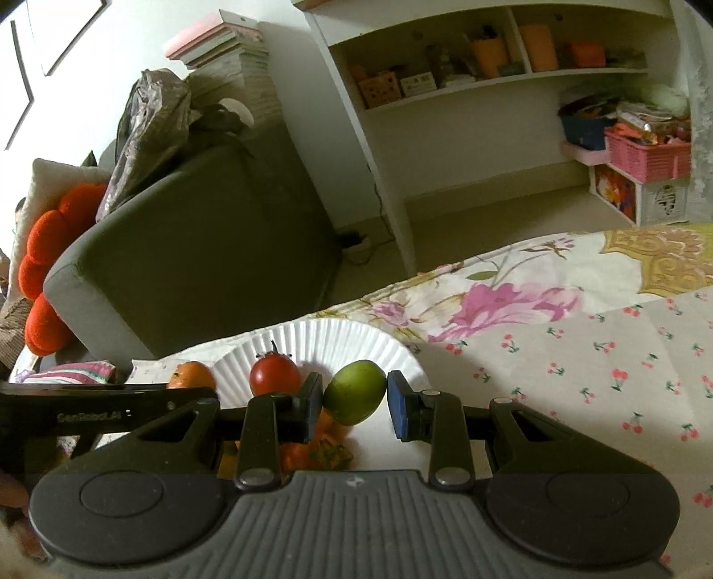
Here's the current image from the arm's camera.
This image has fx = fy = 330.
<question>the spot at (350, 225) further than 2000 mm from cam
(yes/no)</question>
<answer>no</answer>
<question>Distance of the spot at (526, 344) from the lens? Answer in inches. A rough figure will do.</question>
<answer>Roughly 9 in from the viewpoint.</answer>
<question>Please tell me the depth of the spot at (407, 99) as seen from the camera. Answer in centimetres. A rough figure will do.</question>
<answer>Somewhere near 75 cm.</answer>
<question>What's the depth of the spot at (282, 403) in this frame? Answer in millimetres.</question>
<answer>That's 98 mm.</answer>
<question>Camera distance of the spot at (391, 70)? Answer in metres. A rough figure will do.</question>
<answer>Depth: 0.73 m.</answer>
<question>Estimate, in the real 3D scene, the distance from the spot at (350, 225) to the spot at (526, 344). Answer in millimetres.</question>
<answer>I'd say 977 mm.</answer>
